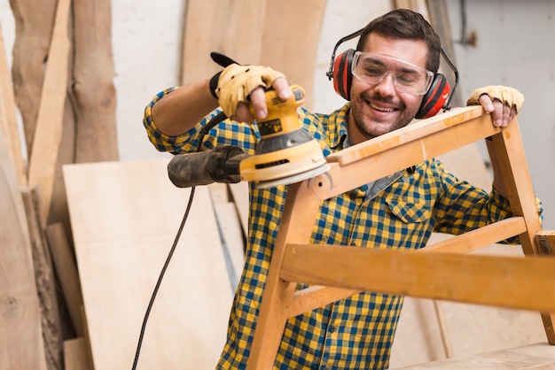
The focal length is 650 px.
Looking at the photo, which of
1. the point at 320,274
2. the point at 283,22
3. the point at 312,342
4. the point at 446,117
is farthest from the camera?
the point at 283,22

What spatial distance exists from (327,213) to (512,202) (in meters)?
0.49

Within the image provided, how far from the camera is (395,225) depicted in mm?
1854

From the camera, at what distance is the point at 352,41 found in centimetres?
367

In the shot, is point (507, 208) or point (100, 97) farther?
point (100, 97)

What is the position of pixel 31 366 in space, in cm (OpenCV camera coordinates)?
(-100, 74, 266)

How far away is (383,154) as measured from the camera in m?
1.38

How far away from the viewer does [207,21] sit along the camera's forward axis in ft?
10.7

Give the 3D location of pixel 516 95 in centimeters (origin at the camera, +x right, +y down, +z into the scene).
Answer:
(61, -23, 166)

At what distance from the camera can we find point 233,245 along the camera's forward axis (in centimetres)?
315

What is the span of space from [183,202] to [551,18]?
92.2 inches

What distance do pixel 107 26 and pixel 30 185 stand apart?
0.83 m

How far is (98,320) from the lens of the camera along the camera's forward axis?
2.72 m

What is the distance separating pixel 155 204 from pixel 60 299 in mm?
618

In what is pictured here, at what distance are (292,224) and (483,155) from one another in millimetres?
2780

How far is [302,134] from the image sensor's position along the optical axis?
1.20m

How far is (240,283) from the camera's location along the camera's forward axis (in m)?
1.79

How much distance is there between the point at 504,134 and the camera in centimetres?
168

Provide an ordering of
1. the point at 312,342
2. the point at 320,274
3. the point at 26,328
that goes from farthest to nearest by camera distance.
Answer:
the point at 26,328, the point at 312,342, the point at 320,274

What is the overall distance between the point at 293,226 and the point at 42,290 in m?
1.92

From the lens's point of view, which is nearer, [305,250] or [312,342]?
[305,250]

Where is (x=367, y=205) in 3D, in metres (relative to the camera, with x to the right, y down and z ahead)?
(0.25, 0.06, 1.82)

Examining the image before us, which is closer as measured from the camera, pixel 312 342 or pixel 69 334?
pixel 312 342
